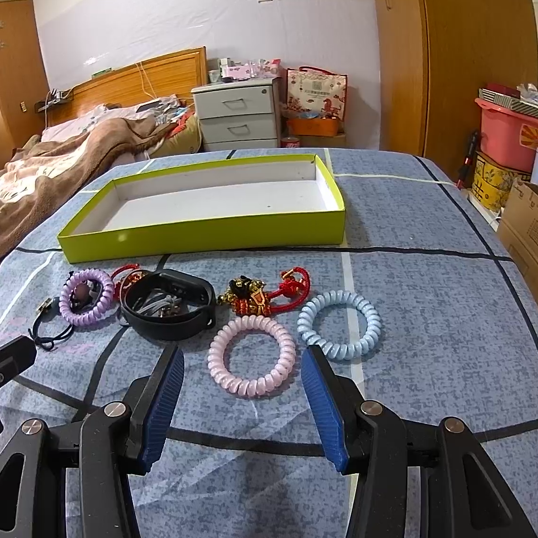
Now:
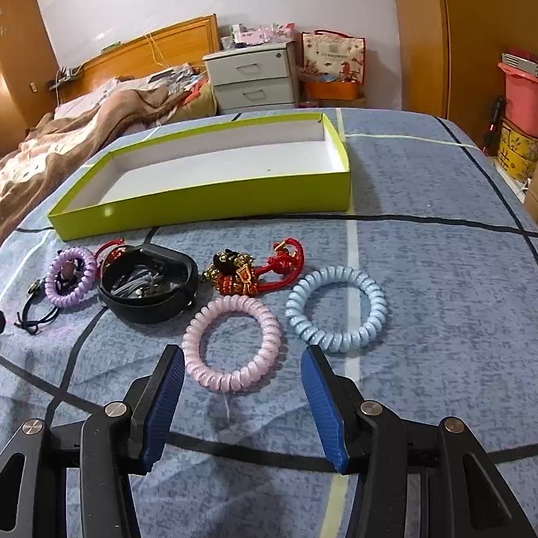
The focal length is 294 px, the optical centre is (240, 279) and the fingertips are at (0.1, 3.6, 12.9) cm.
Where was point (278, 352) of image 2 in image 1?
[295, 362]
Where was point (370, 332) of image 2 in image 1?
[370, 343]
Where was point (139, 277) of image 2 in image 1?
[159, 299]
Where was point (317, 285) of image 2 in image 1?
[322, 307]
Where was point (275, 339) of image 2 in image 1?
[292, 350]
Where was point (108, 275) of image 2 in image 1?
[129, 297]
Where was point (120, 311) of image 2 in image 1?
[145, 329]
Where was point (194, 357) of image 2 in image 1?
[221, 368]
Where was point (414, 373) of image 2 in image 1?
[408, 374]
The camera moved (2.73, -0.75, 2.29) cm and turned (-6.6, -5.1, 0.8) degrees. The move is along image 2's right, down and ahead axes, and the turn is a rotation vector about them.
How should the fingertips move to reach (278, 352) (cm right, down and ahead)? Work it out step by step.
In image 1: (295, 362)
Lens distortion: small
Corrected for the turn = (295, 362) rotated by (6.6, 5.1, -0.8) degrees = (322, 327)
Shift in x = 322 - 278 = 44 px
Pixels from centre = 322 - 240 = 82 px
Depth = (focal length × move right - pixels from centre × move ahead) / shift = (294 × 2.73 - 82 × 2.29) / 44 = (802.62 - 187.78) / 44 = 614.84 / 44 = 14.0 cm
Right of the camera ≈ 1.9 cm
Down from the camera ≈ 3.6 cm
Offset = (right, down, depth) - fingertips = (1.9, 3.6, 14.0) - (0.1, 3.6, 12.9) = (1.8, 0.0, 1.1) cm
If I closed now, would that point be between the fingertips? maybe
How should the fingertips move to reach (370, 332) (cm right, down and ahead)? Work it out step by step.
In image 1: (370, 343)
Lens distortion: too large to triangulate
Estimated depth ≈ 13.2 cm
Right of the camera ≈ 6.4 cm
Down from the camera ≈ 2.6 cm
Offset = (right, down, depth) - fingertips = (6.4, 2.6, 13.2) - (0.1, 3.6, 12.9) = (6.3, -1.0, 0.3) cm
If I closed now, would that point be between the fingertips? no
